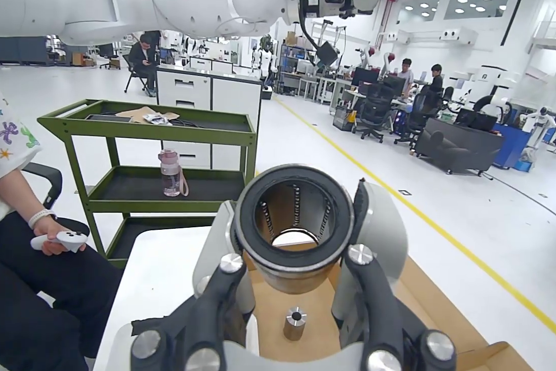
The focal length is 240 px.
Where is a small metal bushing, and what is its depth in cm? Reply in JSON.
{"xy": [295, 318], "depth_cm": 43.2}
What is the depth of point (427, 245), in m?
1.688
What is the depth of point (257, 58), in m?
5.305
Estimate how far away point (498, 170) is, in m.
3.583
